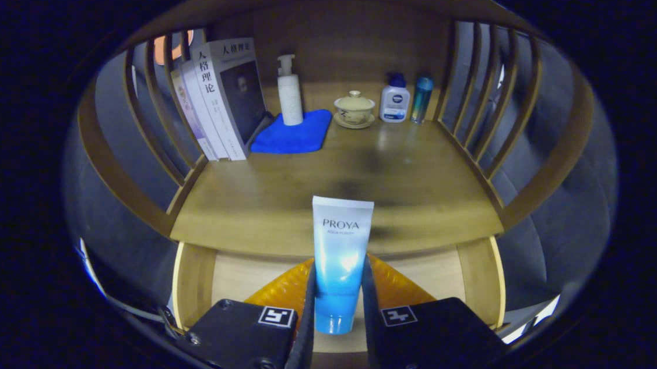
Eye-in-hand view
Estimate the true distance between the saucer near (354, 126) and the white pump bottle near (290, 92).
5.8 in
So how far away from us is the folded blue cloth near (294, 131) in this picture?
13.6 in
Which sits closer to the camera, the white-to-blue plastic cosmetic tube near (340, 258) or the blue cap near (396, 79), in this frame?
The white-to-blue plastic cosmetic tube
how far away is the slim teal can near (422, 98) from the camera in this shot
13.0 in
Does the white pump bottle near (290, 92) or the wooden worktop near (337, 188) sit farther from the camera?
The white pump bottle
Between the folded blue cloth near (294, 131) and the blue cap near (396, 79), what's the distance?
9.4 in
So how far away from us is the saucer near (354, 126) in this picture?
13.8 in
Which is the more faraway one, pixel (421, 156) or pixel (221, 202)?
Pixel (421, 156)
